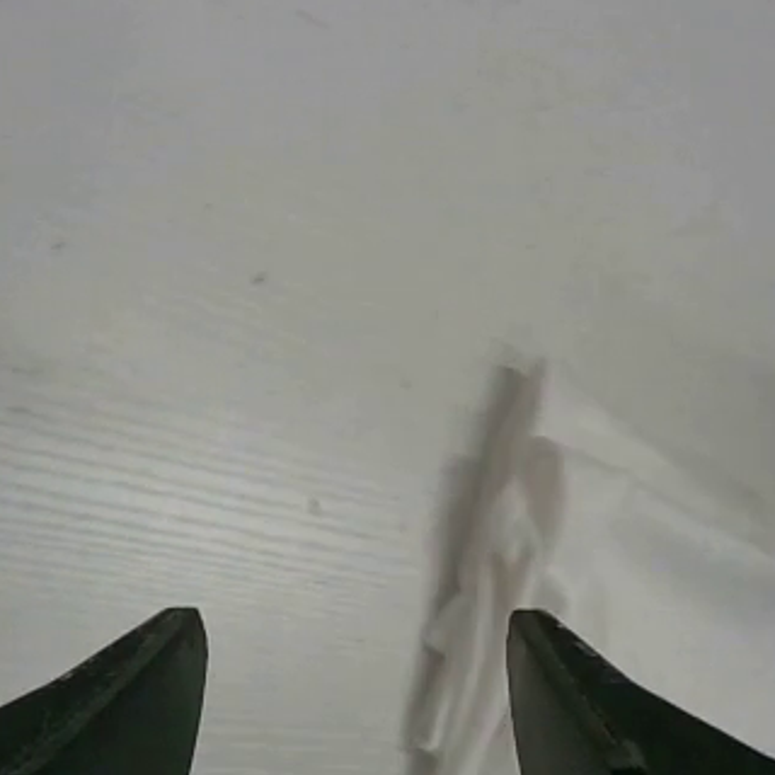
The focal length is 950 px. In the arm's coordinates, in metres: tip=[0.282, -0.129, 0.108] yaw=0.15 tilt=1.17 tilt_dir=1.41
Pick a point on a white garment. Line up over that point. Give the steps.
White garment: pixel (650, 555)
Spot straight below the gripper: (122, 659)
Gap right in the picture: about 0.187 m
Gap up in the picture: about 0.040 m
Picture right, in the arm's axes = (cos(yaw), sin(yaw)) = (cos(0.15), sin(0.15)) = (0.989, 0.149)
Picture up, in the arm's axes = (-sin(yaw), cos(yaw)) = (-0.149, 0.989)
Move = gap right * picture right + gap up * picture up = 0.187 * (0.989, 0.149) + 0.040 * (-0.149, 0.989) = (0.179, 0.067) m
New position = tip + move = (0.282, -0.129) + (0.179, 0.067) = (0.461, -0.062) m
Distance to move = sqrt(0.179^2 + 0.067^2) = 0.191 m
Lined up to begin with (within 0.02 m)? 0.191 >= 0.02, so no
